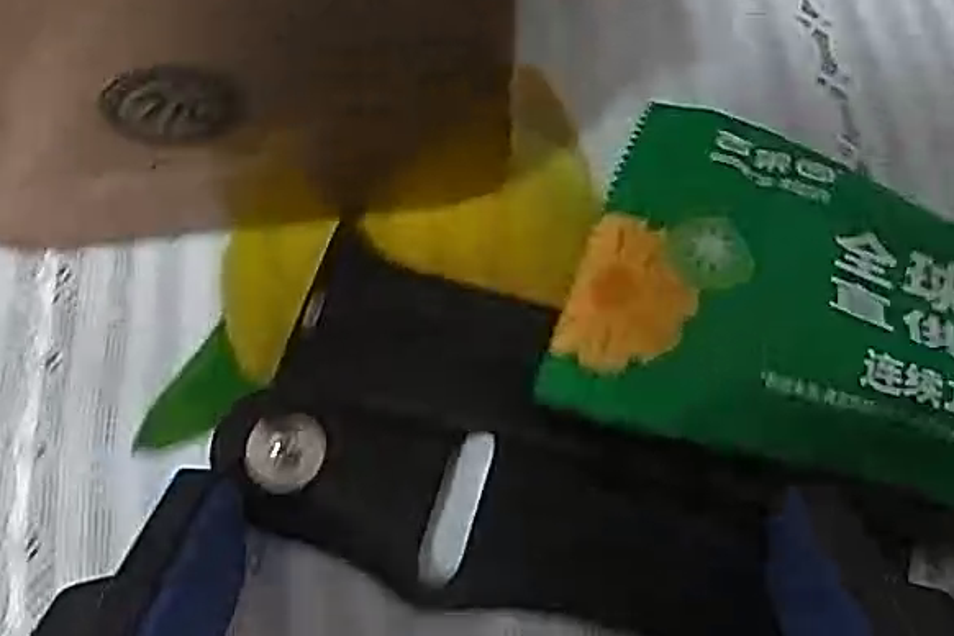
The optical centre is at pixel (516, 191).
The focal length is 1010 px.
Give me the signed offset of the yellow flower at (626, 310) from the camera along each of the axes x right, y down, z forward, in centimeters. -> (1.5, 1.0, 12.4)
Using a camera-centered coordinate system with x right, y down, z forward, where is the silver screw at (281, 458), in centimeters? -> (-2.9, 2.9, 12.4)
